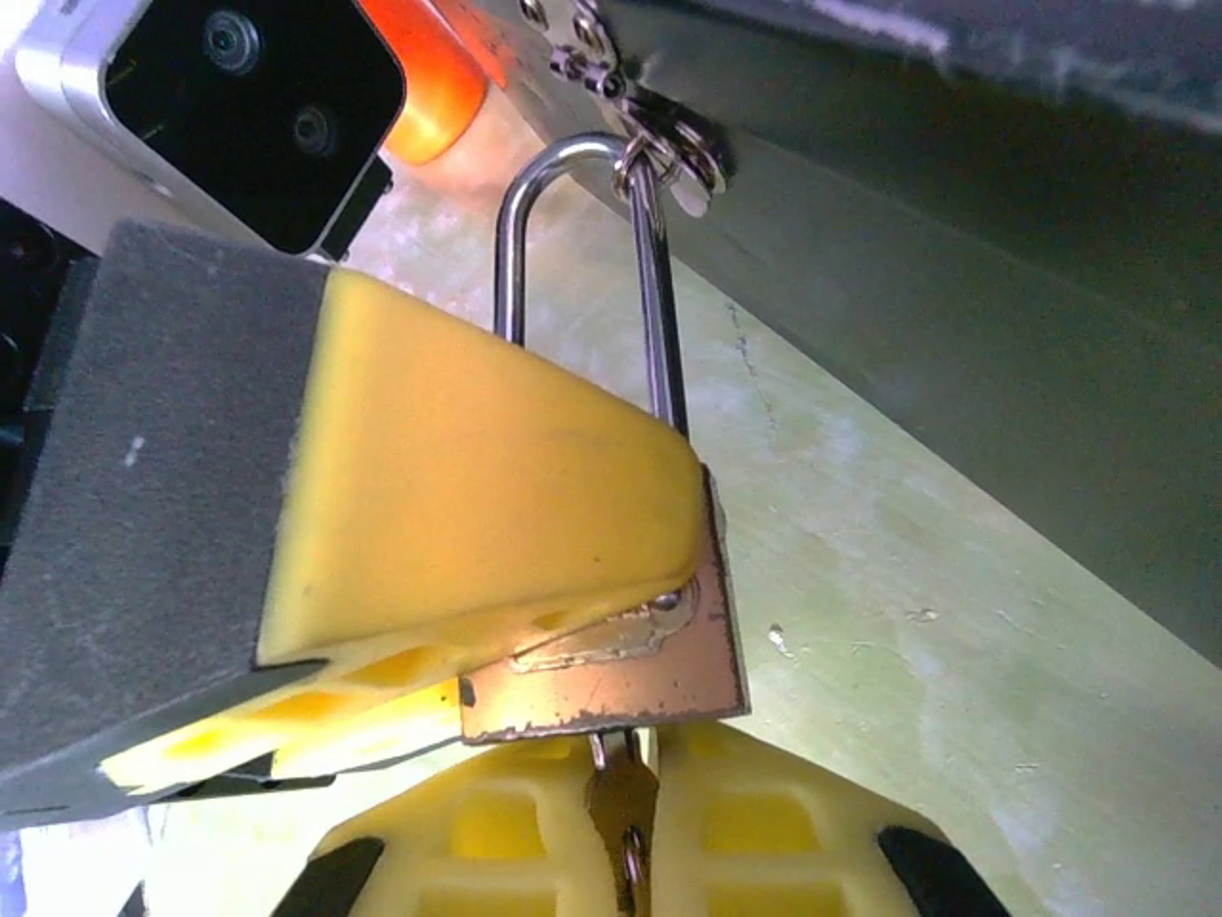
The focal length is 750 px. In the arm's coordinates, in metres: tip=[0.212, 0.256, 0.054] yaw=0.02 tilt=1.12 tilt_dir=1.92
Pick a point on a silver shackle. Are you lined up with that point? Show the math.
Silver shackle: pixel (562, 157)
Spot straight below the gripper: (630, 751)
Gap right in the image ≈ 0.013 m, after correcting for the viewing angle (in raw pixels, the point is left of the landing spot)
Gap up in the image ≈ 0.073 m
Image right, in the arm's axes = (cos(yaw), sin(yaw)) = (cos(0.02), sin(0.02)) = (1.000, 0.020)
Image up, in the arm's axes = (-sin(yaw), cos(yaw)) = (-0.020, 1.000)
Move = gap right × image right + gap up × image up = 0.013 × (1.000, 0.020) + 0.073 × (-0.020, 1.000) = (0.012, 0.073) m
New position = tip + move = (0.212, 0.256) + (0.012, 0.073) = (0.224, 0.329) m
Length of the move = √(0.012² + 0.073²) = 0.074 m
Lined up (within 0.02 m)? 0.074 ≥ 0.02, so no
